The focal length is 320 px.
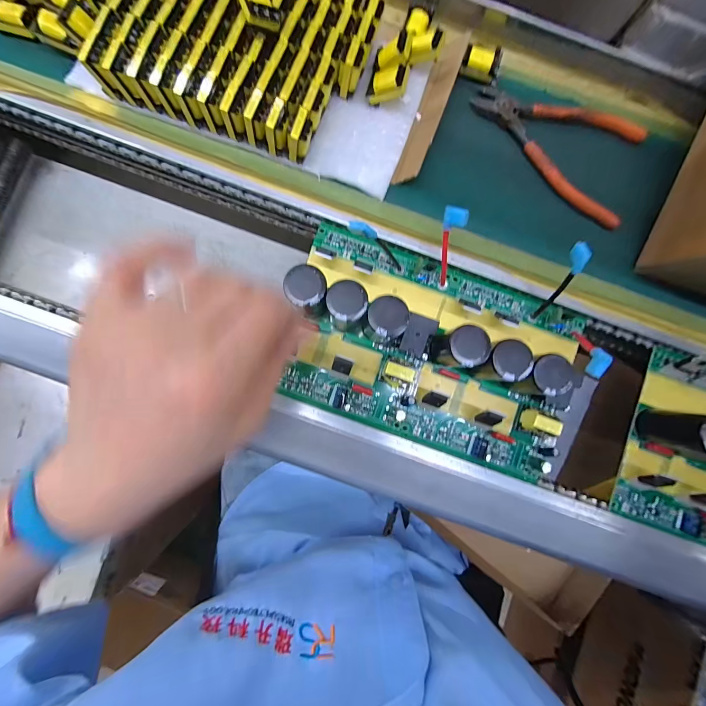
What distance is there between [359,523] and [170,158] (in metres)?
0.392

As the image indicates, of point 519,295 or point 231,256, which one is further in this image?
point 231,256

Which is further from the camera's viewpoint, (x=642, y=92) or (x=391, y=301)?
(x=642, y=92)

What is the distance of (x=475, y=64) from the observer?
0.273 m

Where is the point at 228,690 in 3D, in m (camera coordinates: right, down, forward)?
(-0.059, 0.160, 0.153)

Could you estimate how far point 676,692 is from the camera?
41.0cm

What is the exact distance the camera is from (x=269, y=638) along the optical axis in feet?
0.602

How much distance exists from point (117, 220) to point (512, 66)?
438 millimetres

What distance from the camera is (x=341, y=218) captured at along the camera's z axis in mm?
271

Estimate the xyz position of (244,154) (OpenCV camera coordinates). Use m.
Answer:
(-0.087, -0.160, 0.259)

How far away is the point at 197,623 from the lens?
0.174 meters

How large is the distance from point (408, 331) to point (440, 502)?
0.456 feet

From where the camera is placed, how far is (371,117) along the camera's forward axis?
0.860 feet

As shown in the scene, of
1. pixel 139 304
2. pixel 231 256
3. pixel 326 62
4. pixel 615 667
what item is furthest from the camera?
pixel 615 667

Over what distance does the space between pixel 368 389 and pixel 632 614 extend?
56.9 cm

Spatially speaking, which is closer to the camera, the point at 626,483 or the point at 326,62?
the point at 326,62

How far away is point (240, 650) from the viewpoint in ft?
0.556

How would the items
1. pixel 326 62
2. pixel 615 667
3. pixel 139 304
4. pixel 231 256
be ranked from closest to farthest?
pixel 139 304, pixel 326 62, pixel 231 256, pixel 615 667

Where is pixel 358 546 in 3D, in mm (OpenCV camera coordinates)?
(5, 159, 264)

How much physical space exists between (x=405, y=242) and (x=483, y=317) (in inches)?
3.62

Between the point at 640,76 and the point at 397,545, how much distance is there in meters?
0.453

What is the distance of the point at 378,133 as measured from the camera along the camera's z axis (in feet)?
0.855

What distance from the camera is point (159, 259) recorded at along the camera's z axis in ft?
0.472
